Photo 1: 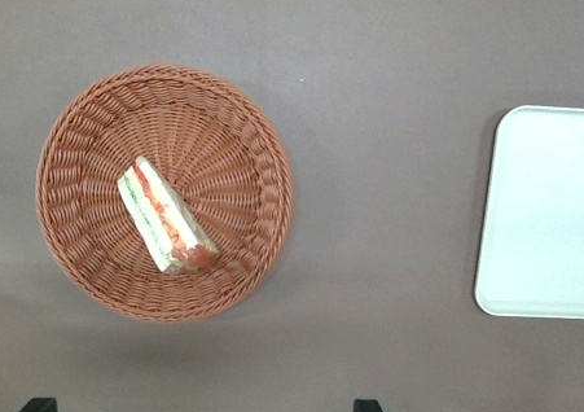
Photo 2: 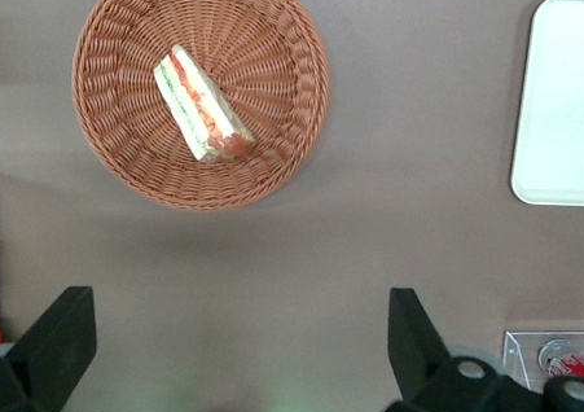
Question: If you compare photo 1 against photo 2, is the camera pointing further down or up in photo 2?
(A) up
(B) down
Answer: B

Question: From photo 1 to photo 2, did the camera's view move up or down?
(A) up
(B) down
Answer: B

